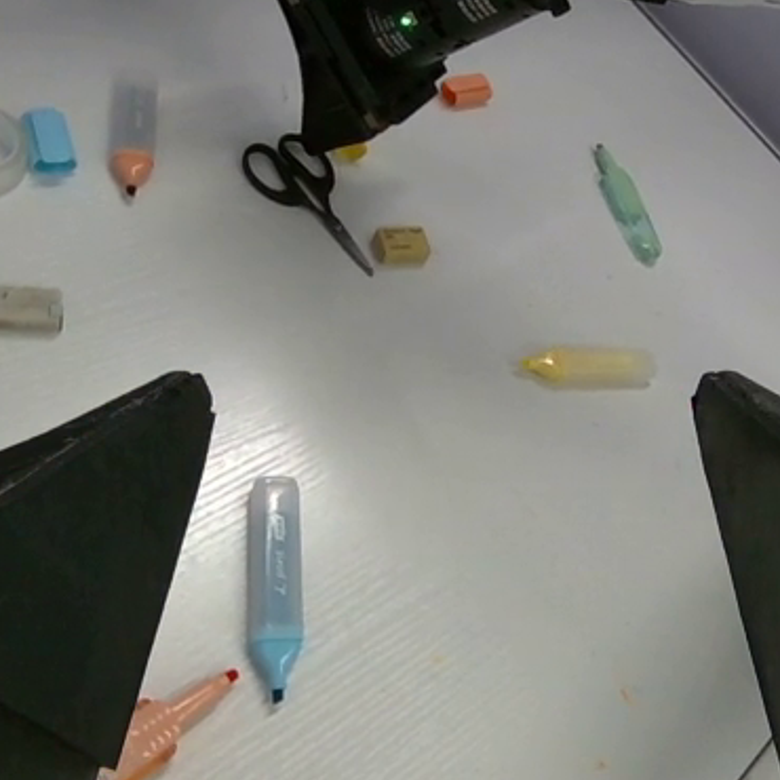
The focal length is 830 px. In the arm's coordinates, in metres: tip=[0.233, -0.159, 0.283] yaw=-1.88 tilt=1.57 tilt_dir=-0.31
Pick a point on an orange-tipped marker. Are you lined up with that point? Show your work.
Orange-tipped marker: at (161, 722)
Going straight down, the gripper lands at: (216, 715)
Offset right in the image ≈ -0.022 m
Offset up in the image ≈ -0.007 m
Image right, in the arm's axes = (cos(yaw), sin(yaw)) = (cos(-1.88), sin(-1.88)) = (-0.304, -0.953)
Image up, in the arm's axes = (-sin(yaw), cos(yaw)) = (0.953, -0.304)
Move = offset right * image right + offset up * image up = -0.022 * (-0.304, -0.953) + (-0.007) * (0.953, -0.304) = (0.000, 0.023) m
Goal = tip + move = (0.233, -0.159) + (0.000, 0.023) = (0.233, -0.136) m
Length of the move = sqrt(0.000^2 + 0.023^2) = 0.023 m
Lined up (within 0.02 m)? 0.023 >= 0.02, so no
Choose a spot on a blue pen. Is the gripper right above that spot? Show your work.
Blue pen: at (273, 521)
Going straight down, the gripper lands at: (216, 715)
Offset right in the image ≈ 0.009 m
Offset up in the image ≈ 0.084 m
Image right, in the arm's axes = (cos(yaw), sin(yaw)) = (cos(-1.88), sin(-1.88)) = (-0.304, -0.953)
Image up, in the arm's axes = (-sin(yaw), cos(yaw)) = (0.953, -0.304)
Move = offset right * image right + offset up * image up = 0.009 * (-0.304, -0.953) + 0.084 * (0.953, -0.304) = (0.077, -0.034) m
Goal = tip + move = (0.233, -0.159) + (0.077, -0.034) = (0.310, -0.193) m
Length of the move = sqrt(0.077^2 + (-0.034)^2) = 0.084 m
Lined up (within 0.02 m)? 0.084 >= 0.02, so no
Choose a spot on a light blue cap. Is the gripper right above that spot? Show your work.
Light blue cap: at (47, 127)
Going straight down, the gripper lands at: (216, 715)
Offset right in the image ≈ -0.153 m
Offset up in the image ≈ 0.285 m
Image right, in the arm's axes = (cos(yaw), sin(yaw)) = (cos(-1.88), sin(-1.88)) = (-0.304, -0.953)
Image up, in the arm's axes = (-sin(yaw), cos(yaw)) = (0.953, -0.304)
Move = offset right * image right + offset up * image up = -0.153 * (-0.304, -0.953) + 0.285 * (0.953, -0.304) = (0.318, 0.059) m
Goal = tip + move = (0.233, -0.159) + (0.318, 0.059) = (0.551, -0.100) m
Length of the move = sqrt(0.318^2 + 0.059^2) = 0.323 m
Lined up (within 0.02 m)? 0.323 >= 0.02, so no
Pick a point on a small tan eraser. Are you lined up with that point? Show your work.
Small tan eraser: at (399, 247)
Going straight down, the gripper lands at: (216, 715)
Offset right in the image ≈ 0.060 m
Offset up in the image ≈ 0.273 m
Image right, in the arm's axes = (cos(yaw), sin(yaw)) = (cos(-1.88), sin(-1.88)) = (-0.304, -0.953)
Image up, in the arm's axes = (-sin(yaw), cos(yaw)) = (0.953, -0.304)
Move = offset right * image right + offset up * image up = 0.060 * (-0.304, -0.953) + 0.273 * (0.953, -0.304) = (0.242, -0.140) m
Goal = tip + move = (0.233, -0.159) + (0.242, -0.140) = (0.475, -0.299) m
Length of the move = sqrt(0.242^2 + (-0.140)^2) = 0.280 m
Lined up (within 0.02 m)? 0.280 >= 0.02, so no
